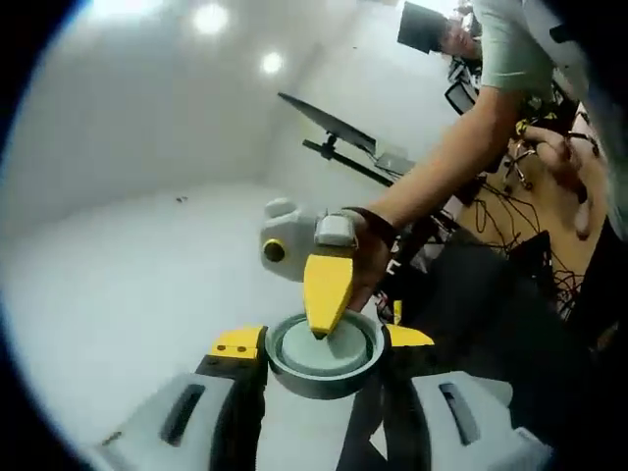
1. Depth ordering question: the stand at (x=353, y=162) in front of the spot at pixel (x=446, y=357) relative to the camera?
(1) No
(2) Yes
(1) No
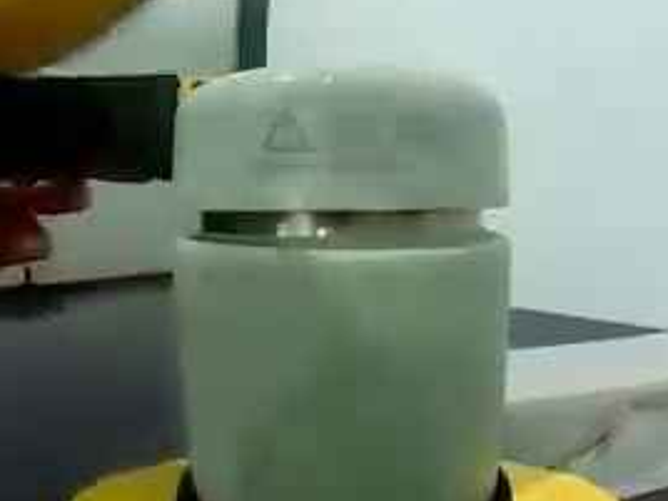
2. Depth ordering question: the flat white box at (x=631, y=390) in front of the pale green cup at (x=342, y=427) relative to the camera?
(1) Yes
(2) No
(2) No
